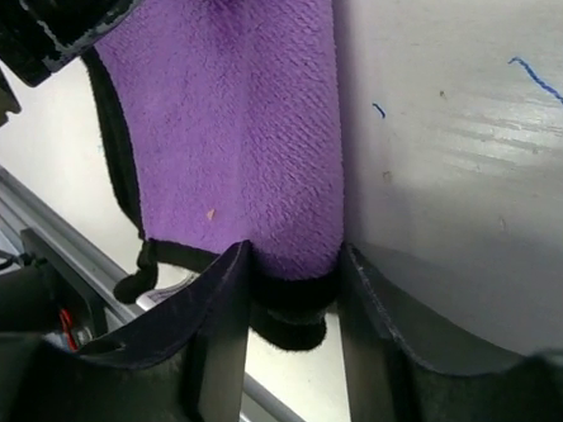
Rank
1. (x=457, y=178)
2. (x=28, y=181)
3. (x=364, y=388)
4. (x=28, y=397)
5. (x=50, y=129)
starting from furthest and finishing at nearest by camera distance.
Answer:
(x=28, y=181) > (x=50, y=129) > (x=457, y=178) > (x=364, y=388) > (x=28, y=397)

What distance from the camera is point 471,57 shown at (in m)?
0.10

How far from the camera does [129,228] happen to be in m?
0.30

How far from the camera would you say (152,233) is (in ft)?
0.71

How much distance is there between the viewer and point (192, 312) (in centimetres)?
9.3

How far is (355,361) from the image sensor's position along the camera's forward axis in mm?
101

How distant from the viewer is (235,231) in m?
0.17

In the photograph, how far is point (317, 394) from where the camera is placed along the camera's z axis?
18.7 cm

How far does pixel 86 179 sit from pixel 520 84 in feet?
0.99

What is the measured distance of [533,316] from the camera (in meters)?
0.11

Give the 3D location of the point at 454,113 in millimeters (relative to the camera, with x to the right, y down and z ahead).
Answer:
(39, -22, 112)

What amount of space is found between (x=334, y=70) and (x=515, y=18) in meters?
0.05

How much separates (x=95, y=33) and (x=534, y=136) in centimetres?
9.0

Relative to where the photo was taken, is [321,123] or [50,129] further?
[50,129]

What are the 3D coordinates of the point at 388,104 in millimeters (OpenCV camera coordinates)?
(27, -27, 126)

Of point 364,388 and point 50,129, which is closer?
point 364,388

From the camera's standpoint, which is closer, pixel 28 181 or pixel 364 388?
pixel 364 388

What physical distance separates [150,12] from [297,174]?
0.09 meters

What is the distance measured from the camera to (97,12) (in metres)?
0.10

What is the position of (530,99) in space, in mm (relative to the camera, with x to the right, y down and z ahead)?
(50, -22, 97)

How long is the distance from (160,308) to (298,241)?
0.182 feet

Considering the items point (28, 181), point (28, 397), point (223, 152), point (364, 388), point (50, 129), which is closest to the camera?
point (28, 397)

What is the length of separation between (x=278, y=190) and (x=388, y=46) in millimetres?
49
